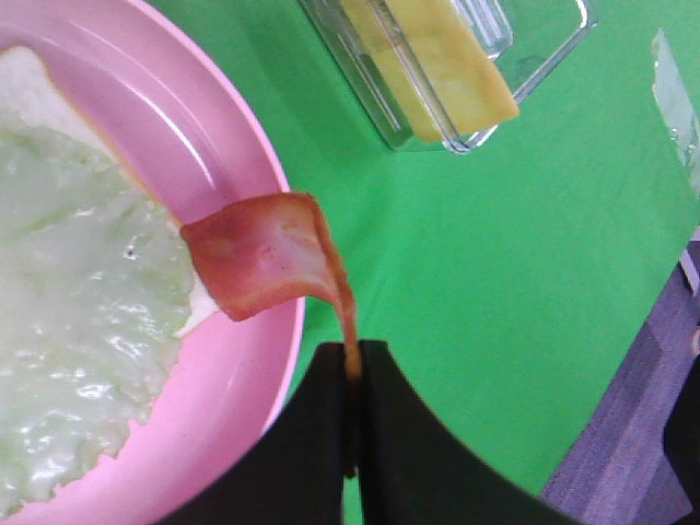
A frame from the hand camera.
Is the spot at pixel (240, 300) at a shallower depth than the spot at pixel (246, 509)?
Nope
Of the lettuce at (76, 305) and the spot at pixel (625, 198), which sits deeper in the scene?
The spot at pixel (625, 198)
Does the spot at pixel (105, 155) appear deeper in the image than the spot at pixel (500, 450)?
Nope
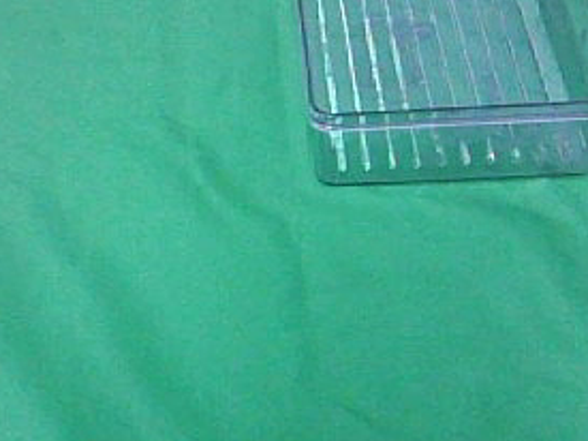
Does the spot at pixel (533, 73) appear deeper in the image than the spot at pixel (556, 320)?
Yep
